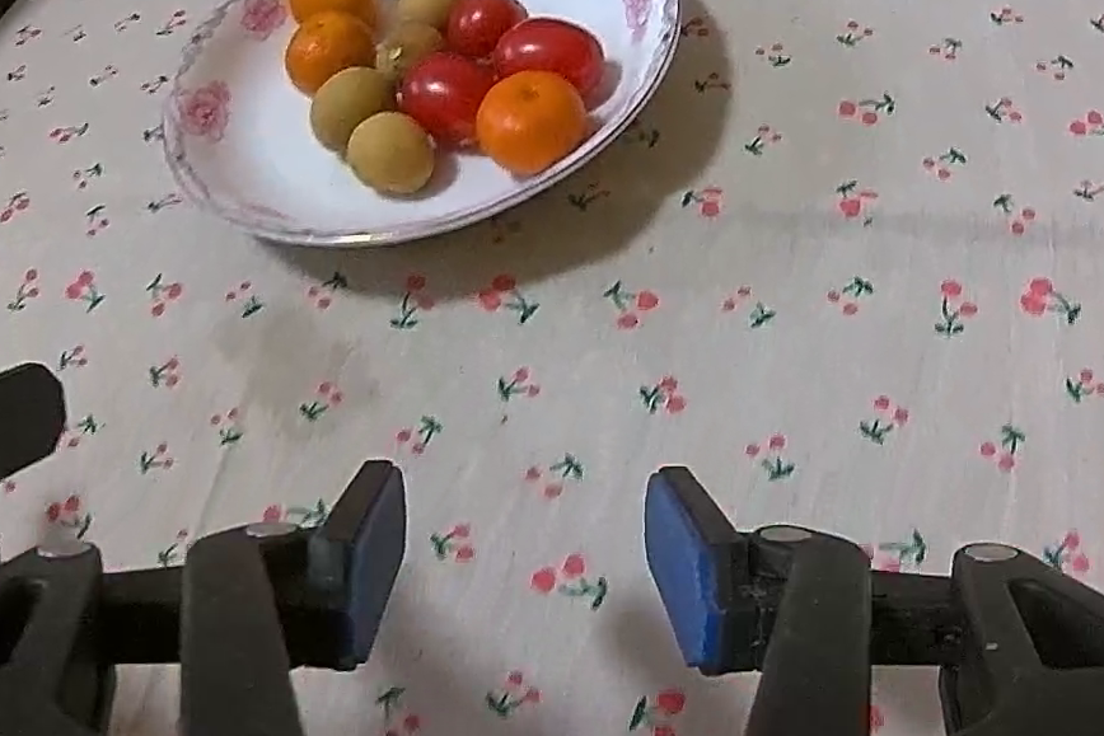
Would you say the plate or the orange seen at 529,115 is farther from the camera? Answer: plate
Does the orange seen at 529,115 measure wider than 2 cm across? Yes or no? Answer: Yes
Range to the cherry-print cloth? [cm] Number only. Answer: 26.3
